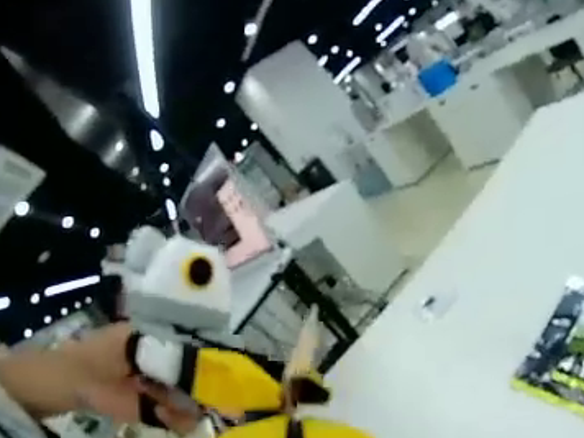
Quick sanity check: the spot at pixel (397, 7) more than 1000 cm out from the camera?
nope
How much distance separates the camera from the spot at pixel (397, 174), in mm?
3624 mm
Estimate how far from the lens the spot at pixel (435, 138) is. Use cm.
352.2 cm
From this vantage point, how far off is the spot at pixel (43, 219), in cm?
341.8 cm
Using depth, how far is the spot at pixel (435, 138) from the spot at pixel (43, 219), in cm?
468.5 cm
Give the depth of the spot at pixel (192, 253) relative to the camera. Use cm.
24.8 cm
